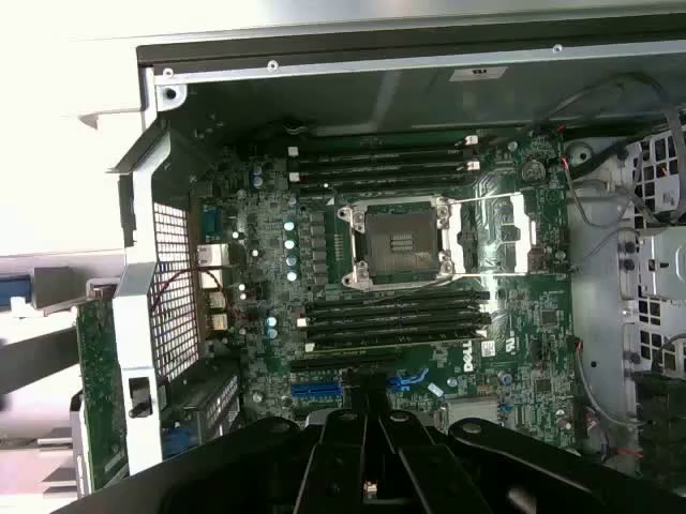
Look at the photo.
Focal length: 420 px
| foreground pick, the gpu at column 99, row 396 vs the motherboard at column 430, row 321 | The gpu |
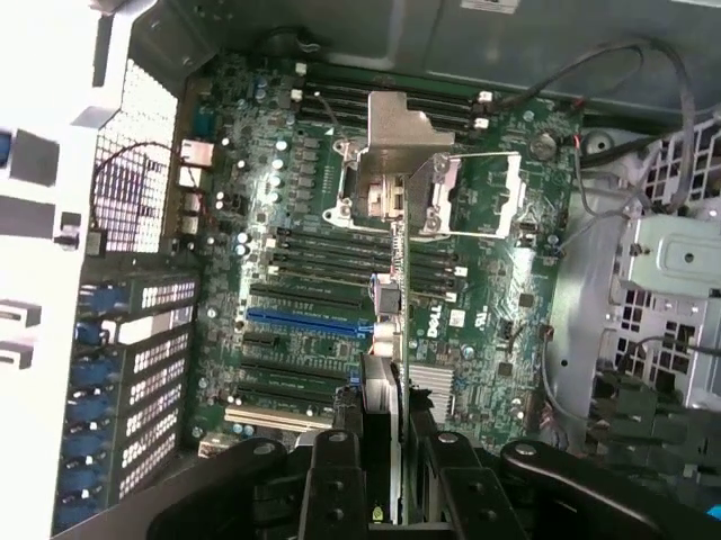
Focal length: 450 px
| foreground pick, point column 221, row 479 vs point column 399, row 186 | Point column 221, row 479 |
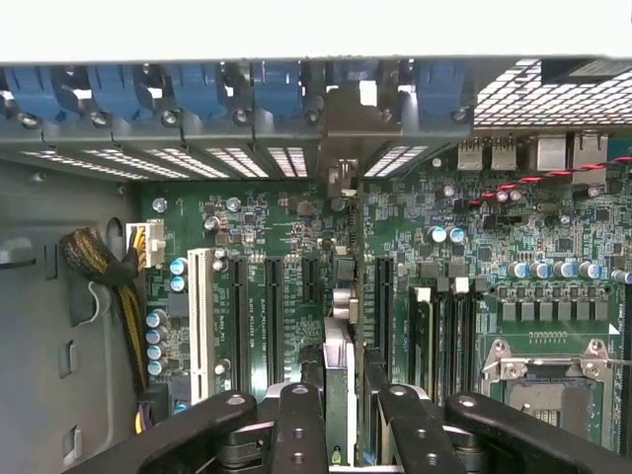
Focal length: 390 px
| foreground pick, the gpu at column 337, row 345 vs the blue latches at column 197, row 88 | The blue latches |
